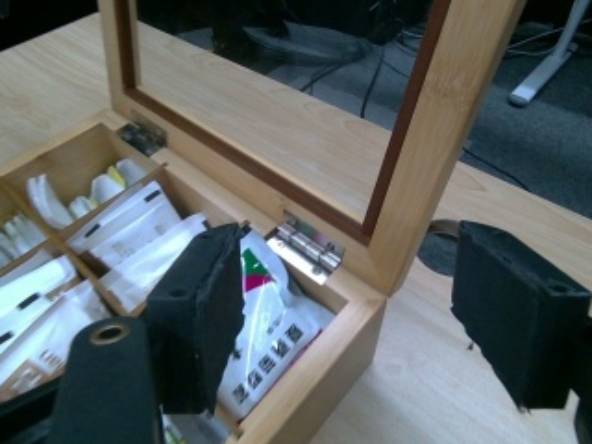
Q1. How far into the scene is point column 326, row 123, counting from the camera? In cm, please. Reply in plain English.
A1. The depth is 37.3 cm.

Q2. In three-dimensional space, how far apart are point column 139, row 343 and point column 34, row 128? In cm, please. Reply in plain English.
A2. It comes to 41.5 cm.

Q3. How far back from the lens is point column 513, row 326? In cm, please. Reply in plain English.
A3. Looks like 7.3 cm.

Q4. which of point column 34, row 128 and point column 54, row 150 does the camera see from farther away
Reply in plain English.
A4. Point column 34, row 128.

